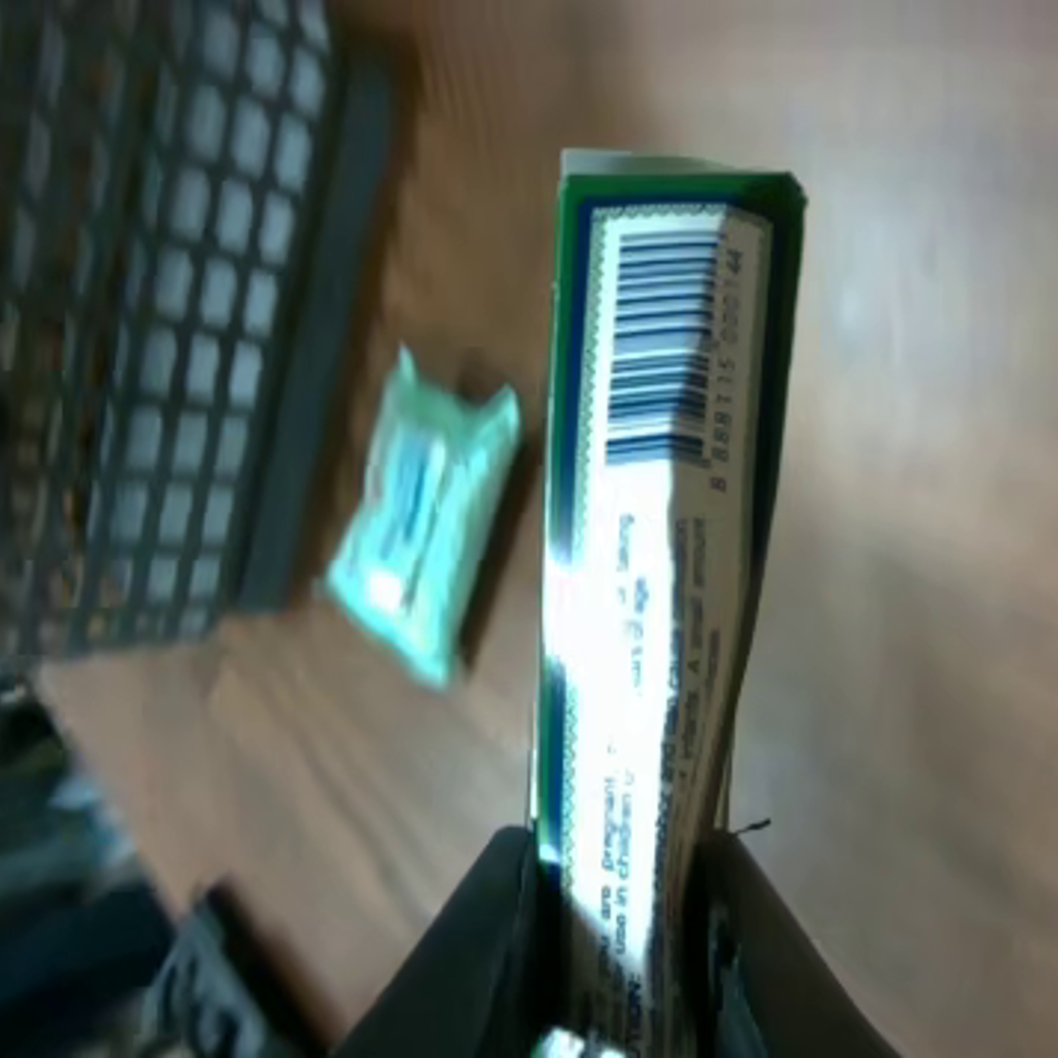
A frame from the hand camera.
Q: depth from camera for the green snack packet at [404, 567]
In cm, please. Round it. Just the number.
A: 41
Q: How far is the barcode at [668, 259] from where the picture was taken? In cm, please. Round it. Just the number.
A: 8
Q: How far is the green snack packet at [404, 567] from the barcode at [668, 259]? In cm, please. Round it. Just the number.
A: 35
